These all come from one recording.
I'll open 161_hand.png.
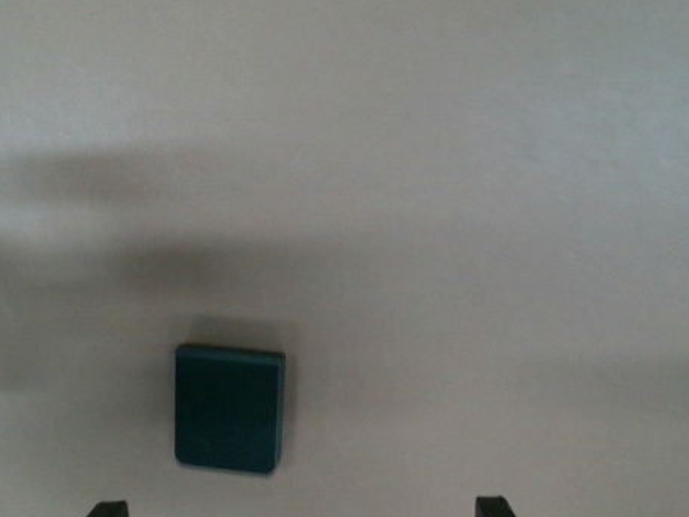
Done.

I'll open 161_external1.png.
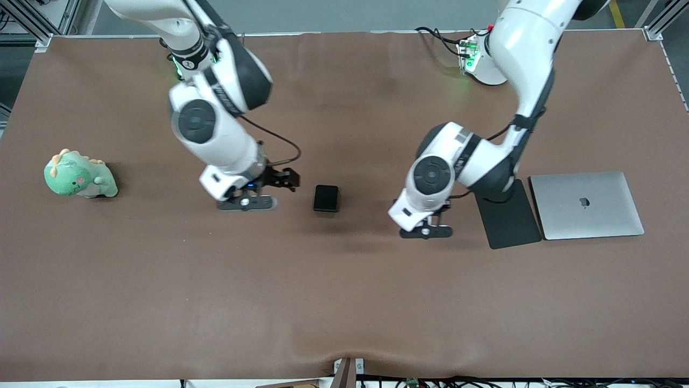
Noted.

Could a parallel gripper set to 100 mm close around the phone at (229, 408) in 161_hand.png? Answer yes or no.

Yes.

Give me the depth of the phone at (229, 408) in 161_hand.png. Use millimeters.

374 mm.

